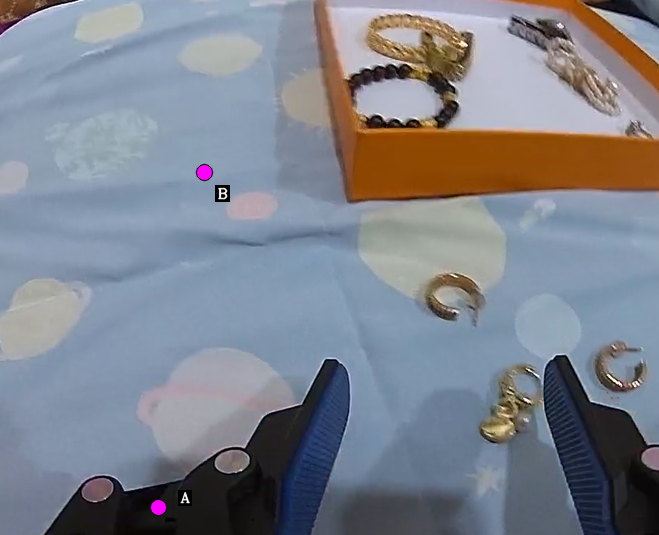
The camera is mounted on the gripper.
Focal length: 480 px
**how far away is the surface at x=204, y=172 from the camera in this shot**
8 inches

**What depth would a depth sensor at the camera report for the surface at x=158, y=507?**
3 inches

